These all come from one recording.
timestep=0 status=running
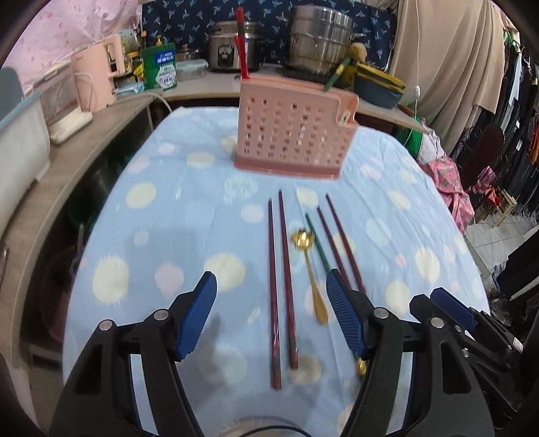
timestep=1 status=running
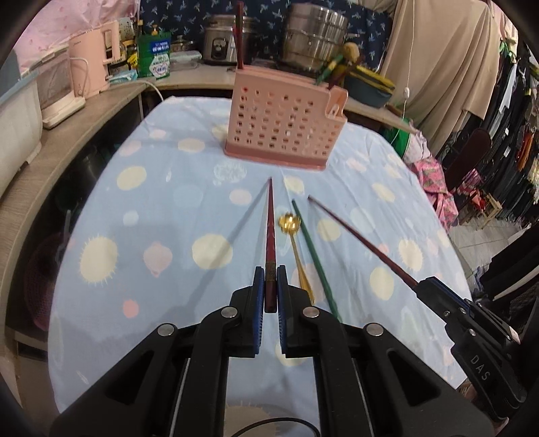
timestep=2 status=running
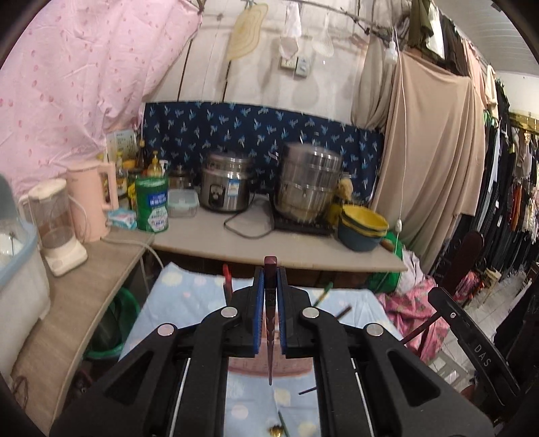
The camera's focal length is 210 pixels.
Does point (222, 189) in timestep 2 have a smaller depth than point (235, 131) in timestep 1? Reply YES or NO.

NO.

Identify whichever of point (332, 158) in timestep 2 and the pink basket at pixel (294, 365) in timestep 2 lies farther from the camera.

Point (332, 158) in timestep 2.

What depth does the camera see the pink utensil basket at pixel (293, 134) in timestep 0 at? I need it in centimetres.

28.3 cm.

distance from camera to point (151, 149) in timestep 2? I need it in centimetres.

104.4 cm.

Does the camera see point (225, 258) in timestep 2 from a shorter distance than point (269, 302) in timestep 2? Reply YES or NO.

NO.

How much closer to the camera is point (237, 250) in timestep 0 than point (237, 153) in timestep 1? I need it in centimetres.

9.1 cm.

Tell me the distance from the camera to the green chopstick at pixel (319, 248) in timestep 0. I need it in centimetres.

25.2 cm.

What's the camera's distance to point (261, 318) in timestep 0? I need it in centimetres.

19.4 cm.

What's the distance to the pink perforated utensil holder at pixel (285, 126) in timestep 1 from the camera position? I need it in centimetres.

29.4 cm.

